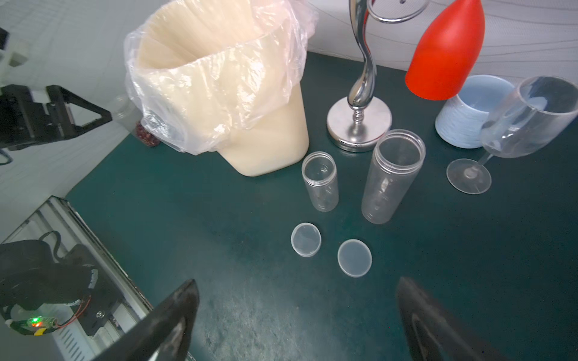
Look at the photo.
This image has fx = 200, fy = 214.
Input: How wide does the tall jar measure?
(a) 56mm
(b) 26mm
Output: (a) 56mm
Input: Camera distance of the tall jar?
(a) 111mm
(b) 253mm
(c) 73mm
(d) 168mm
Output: (b) 253mm
